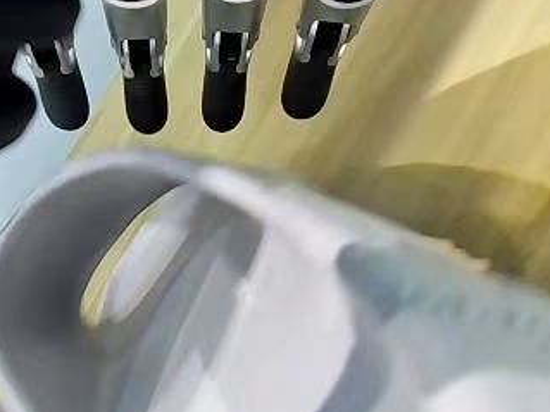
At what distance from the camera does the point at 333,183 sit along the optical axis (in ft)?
0.806

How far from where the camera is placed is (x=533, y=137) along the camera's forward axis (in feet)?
0.621

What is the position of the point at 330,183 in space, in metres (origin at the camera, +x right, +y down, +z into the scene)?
(0.024, -0.010, 0.247)

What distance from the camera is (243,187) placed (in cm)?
16.4

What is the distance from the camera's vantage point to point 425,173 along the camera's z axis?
21.6 cm

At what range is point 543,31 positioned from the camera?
0.200 metres

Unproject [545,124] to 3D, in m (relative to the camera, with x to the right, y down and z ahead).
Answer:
(0.084, -0.025, 0.188)

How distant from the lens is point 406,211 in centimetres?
21.5

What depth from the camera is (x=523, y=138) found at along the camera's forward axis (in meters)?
0.192

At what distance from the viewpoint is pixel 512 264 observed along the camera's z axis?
0.180 meters

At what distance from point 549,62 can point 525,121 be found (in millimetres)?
21

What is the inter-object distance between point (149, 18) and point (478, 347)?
0.369 feet

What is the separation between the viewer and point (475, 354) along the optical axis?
0.139 meters

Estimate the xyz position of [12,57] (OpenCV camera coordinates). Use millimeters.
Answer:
(-30, -17, 59)
